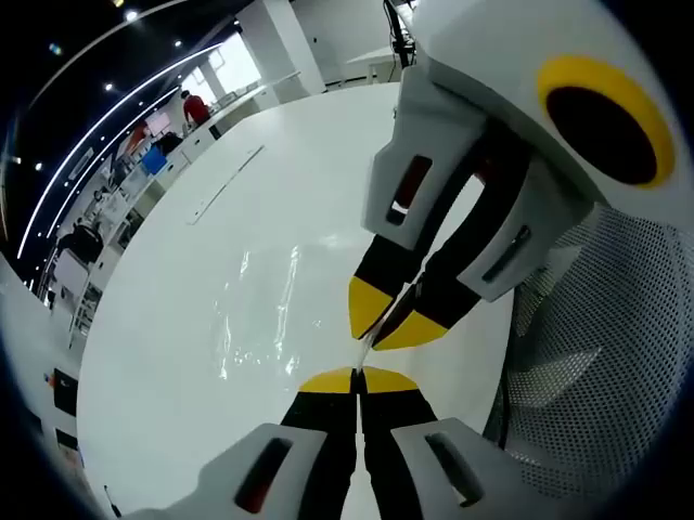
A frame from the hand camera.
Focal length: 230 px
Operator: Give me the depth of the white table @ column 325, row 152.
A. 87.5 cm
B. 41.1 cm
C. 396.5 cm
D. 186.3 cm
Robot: B
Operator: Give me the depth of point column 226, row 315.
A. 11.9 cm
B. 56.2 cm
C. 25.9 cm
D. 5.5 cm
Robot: C
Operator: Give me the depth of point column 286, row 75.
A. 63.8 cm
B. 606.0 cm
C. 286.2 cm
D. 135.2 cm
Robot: C
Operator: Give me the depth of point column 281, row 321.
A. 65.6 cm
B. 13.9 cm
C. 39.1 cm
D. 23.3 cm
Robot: D
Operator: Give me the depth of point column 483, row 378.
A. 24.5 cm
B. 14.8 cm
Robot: B
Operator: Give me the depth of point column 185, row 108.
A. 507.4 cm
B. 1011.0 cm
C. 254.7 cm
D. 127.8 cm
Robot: C
